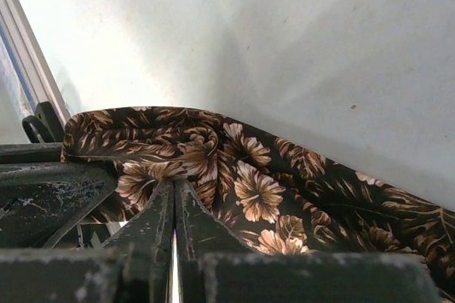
Quick sanity check: is the fabric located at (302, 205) closer than 0.8 inches to the end effector tips? True or false?
false

